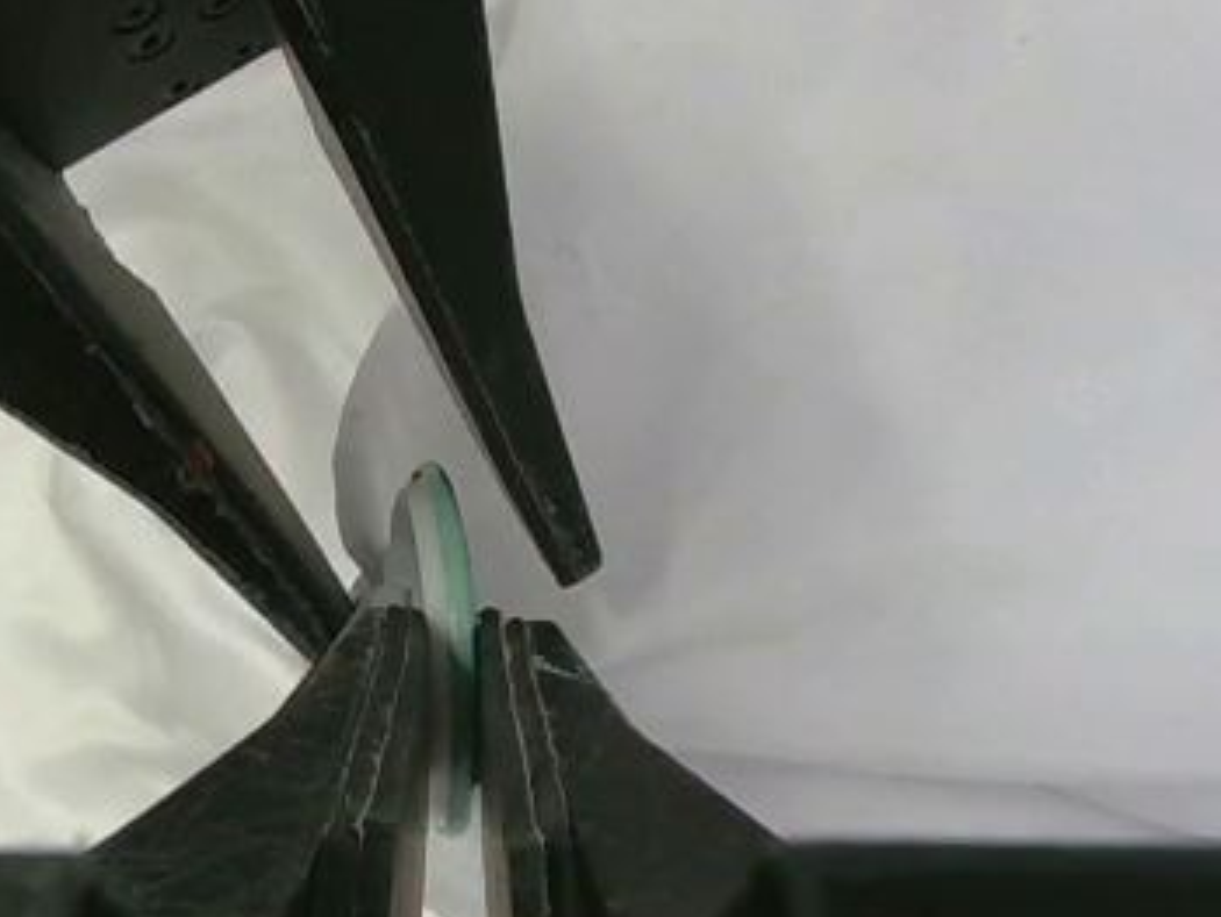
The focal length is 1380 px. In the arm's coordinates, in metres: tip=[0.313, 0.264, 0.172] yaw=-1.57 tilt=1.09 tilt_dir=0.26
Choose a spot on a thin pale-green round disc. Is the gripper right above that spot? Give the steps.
Thin pale-green round disc: at (437, 531)
Where the gripper would land: (433, 600)
Gap right in the picture ≈ 0.001 m
Gap up in the picture ≈ 0.007 m
Picture right, in the arm's axes = (cos(yaw), sin(yaw)) = (cos(-1.57), sin(-1.57)) = (0.001, -1.000)
Picture up, in the arm's axes = (-sin(yaw), cos(yaw)) = (1.000, 0.001)
Move = gap right × picture right + gap up × picture up = 0.001 × (0.001, -1.000) + 0.007 × (1.000, 0.001) = (0.007, -0.001) m
Goal = tip + move = (0.313, 0.264) + (0.007, -0.001) = (0.320, 0.263) m
Distance to move = √(0.007² + (-0.001)²) = 0.007 m
Lined up (within 0.02 m)? 0.007 < 0.02, so yes
